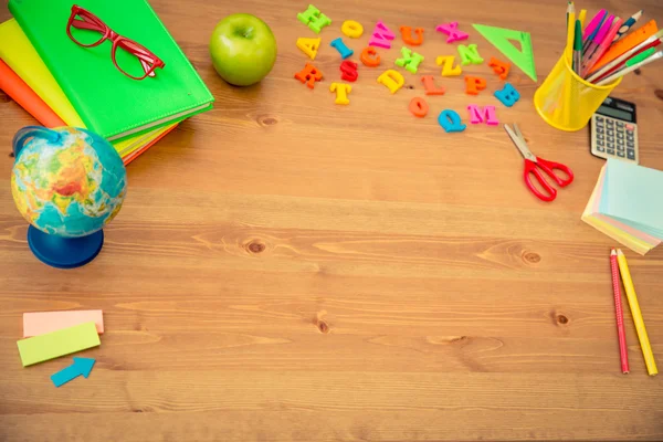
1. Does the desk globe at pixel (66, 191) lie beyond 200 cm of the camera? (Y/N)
N.
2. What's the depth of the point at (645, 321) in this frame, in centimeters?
It's about 120.1 cm away.
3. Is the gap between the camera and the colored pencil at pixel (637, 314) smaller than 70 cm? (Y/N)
N.
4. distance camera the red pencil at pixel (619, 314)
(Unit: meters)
The red pencil at pixel (619, 314) sits about 1.190 m away.
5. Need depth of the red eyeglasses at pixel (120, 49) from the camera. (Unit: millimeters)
1171 mm.
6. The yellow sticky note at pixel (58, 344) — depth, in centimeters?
103.3 cm from the camera.
